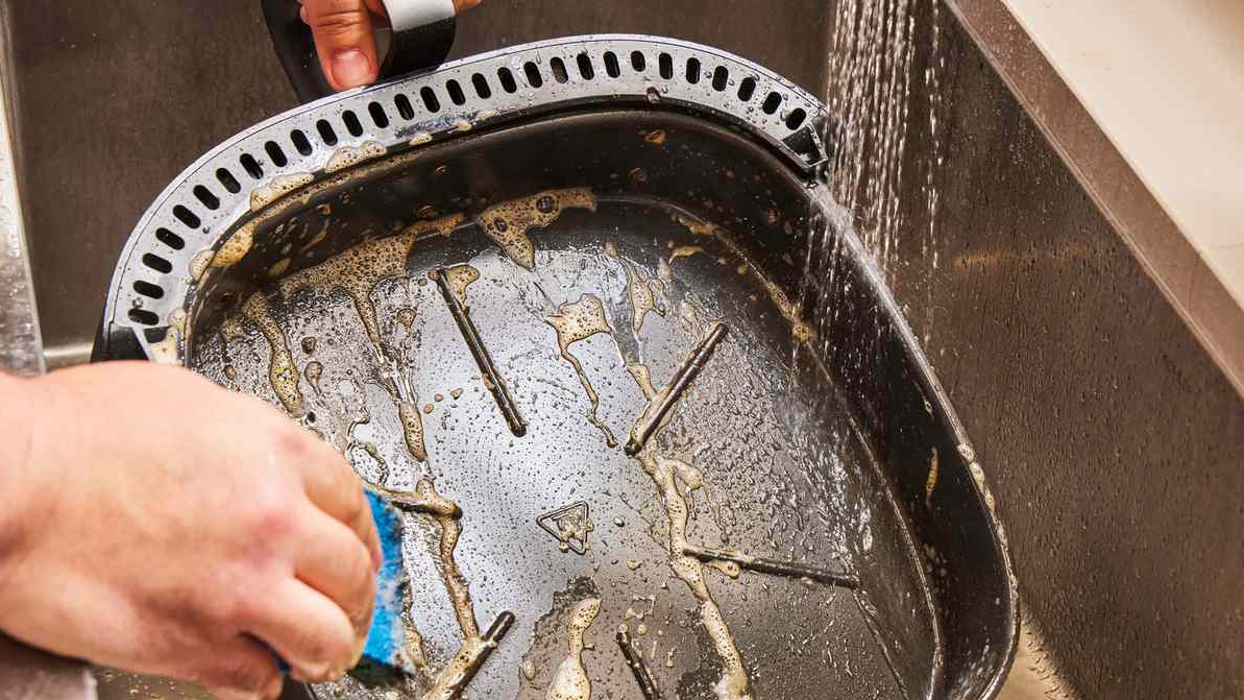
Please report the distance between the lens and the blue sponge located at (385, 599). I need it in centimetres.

64.8 centimetres

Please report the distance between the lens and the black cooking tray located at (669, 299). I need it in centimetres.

77.2 centimetres

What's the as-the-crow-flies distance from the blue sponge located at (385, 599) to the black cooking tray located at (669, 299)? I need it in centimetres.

17.8 centimetres

